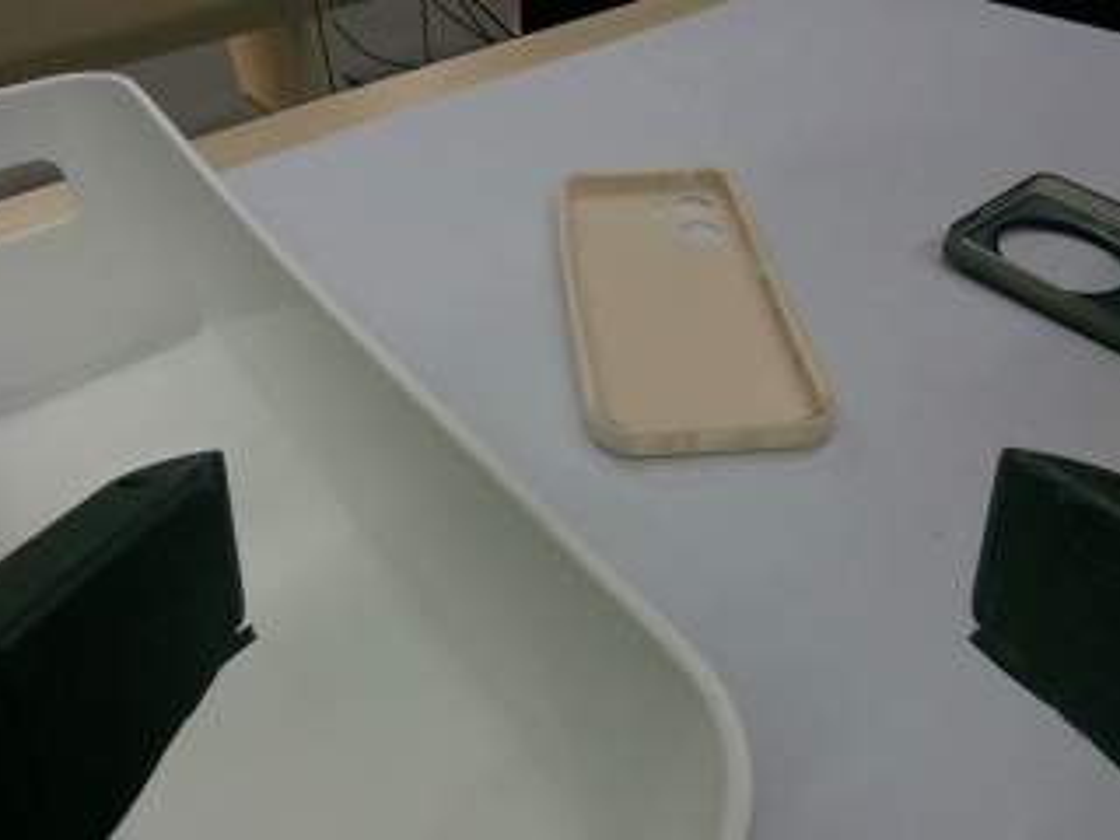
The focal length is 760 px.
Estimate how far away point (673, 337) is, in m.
0.285
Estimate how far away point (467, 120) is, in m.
0.423
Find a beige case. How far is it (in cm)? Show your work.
Location: (698, 365)
Endpoints: (573, 319), (789, 304)
Apparent size = sqrt((789 - 573)^2 + (319 - 304)^2) = 217 px
Actual size ≈ 8.3 cm
Depth = focal length * actual size / apparent size = 760 * 8.3 / 217 = 29.1 cm
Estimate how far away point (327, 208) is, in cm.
35.9
